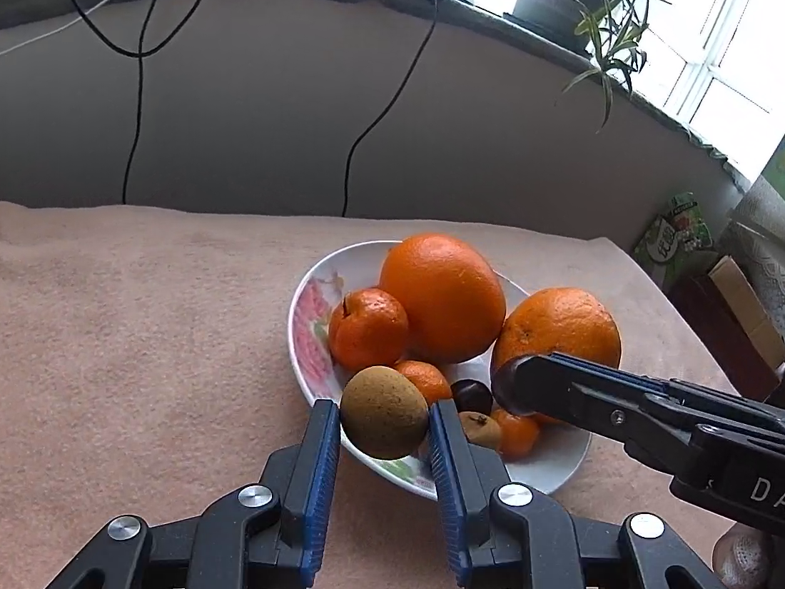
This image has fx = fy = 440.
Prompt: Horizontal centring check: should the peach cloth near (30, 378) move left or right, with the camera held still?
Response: Right

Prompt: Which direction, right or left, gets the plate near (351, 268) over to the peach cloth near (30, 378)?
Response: Left

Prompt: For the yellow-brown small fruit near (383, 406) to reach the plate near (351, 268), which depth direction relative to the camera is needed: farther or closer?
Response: Farther

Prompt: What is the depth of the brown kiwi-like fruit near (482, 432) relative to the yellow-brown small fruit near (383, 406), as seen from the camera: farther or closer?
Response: Farther

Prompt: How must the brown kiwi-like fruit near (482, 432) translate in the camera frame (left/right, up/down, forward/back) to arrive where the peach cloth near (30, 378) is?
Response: 21.8 cm left, 2.2 cm up, 3.0 cm back

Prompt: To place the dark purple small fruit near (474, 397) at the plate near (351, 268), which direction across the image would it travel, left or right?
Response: Left

